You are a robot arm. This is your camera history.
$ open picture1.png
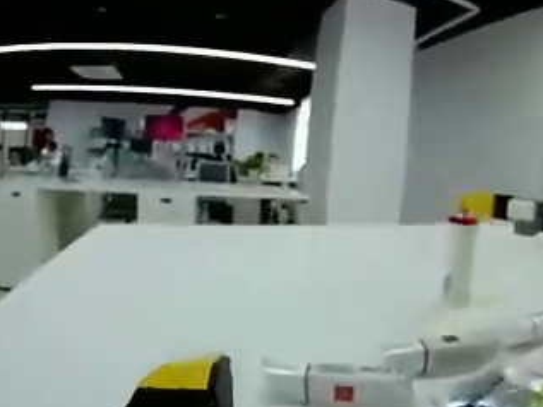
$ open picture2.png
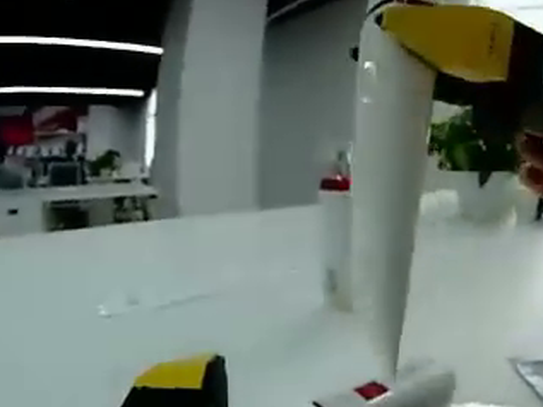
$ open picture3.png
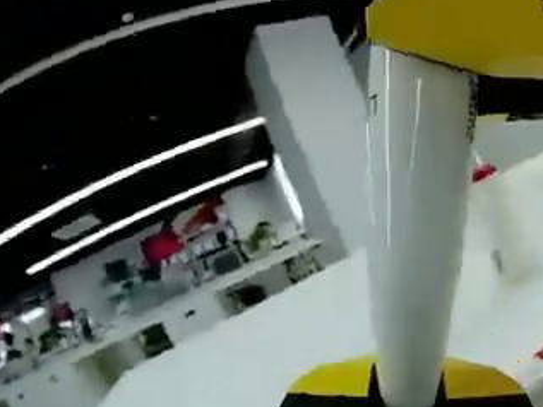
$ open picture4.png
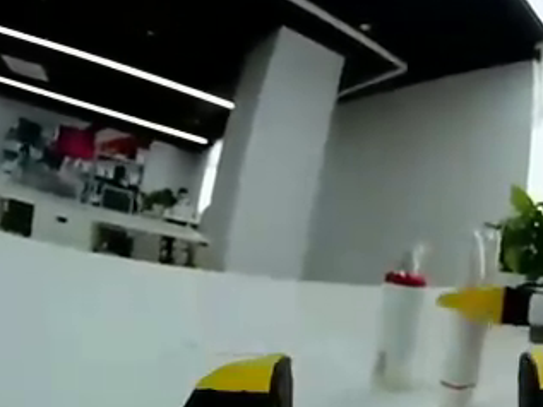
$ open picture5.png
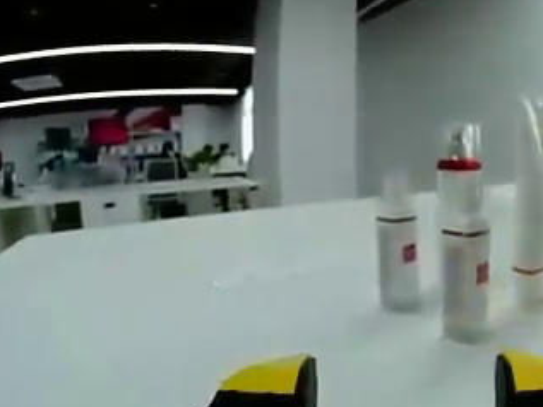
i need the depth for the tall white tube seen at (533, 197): 0.8 ft
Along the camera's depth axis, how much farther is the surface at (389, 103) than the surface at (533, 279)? 10.7 ft
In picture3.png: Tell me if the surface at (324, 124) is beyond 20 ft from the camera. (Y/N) N
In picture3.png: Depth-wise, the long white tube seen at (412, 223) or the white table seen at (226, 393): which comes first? the long white tube
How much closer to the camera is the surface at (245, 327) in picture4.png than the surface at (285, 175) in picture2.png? 11.0 ft
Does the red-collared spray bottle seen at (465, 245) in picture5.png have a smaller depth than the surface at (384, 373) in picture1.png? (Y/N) Y
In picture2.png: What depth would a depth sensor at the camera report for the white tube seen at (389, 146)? 0.4 ft
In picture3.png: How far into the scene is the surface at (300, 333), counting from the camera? 1.8 ft
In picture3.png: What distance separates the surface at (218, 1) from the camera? 8.2 ft
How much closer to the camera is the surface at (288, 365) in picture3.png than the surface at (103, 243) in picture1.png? 1.2 ft
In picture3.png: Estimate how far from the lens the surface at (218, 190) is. 17.7 ft
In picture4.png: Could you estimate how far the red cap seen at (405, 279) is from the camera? 1.2 ft
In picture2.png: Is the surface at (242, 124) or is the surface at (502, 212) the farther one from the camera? the surface at (242, 124)
